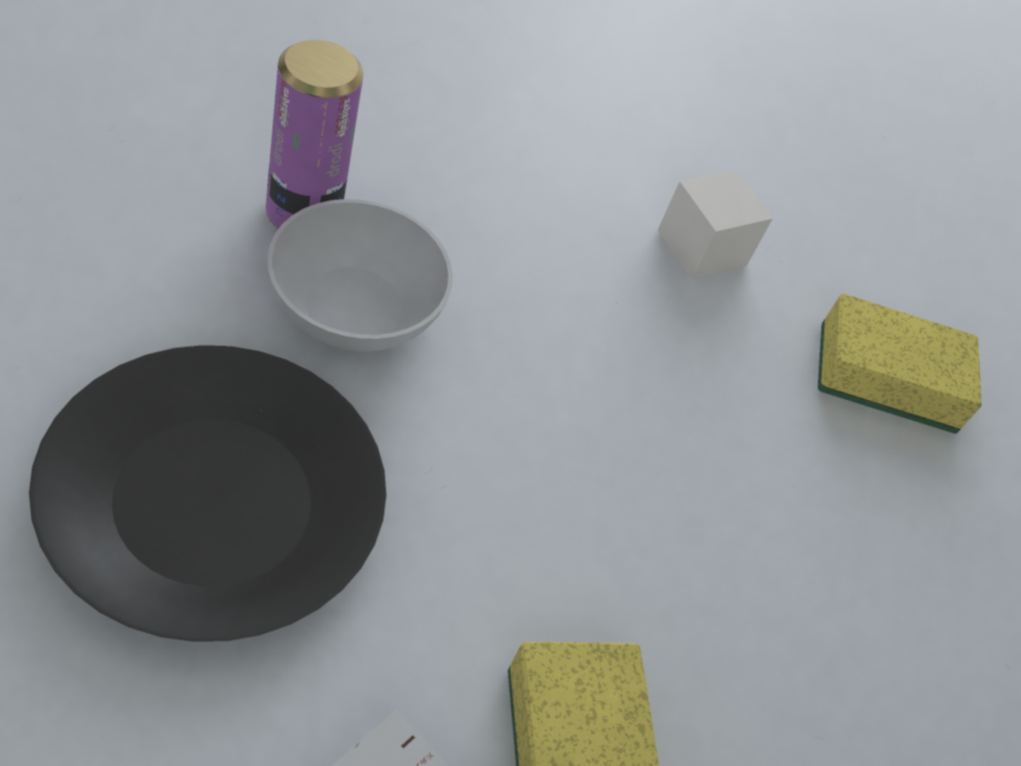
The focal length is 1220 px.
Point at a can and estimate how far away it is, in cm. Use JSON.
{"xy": [311, 127], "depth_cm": 76.3}
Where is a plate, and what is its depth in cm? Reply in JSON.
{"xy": [208, 493], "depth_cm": 70.7}
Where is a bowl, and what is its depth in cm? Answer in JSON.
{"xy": [359, 274], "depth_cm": 83.2}
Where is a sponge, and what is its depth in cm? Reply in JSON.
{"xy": [899, 363], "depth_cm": 85.0}
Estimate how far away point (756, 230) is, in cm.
89.1
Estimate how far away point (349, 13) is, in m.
1.01
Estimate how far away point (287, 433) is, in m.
0.74
